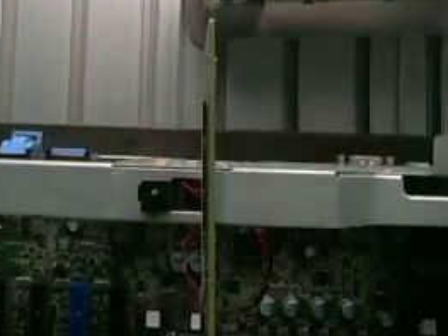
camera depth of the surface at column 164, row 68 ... 36.4cm.
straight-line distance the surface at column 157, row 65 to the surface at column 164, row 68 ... 0.4cm.
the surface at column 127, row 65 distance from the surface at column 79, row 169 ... 17.2cm.
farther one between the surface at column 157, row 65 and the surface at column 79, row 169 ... The surface at column 157, row 65.
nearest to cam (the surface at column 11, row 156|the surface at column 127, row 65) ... The surface at column 11, row 156.
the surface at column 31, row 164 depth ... 20.0cm.
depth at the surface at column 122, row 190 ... 20.2cm.
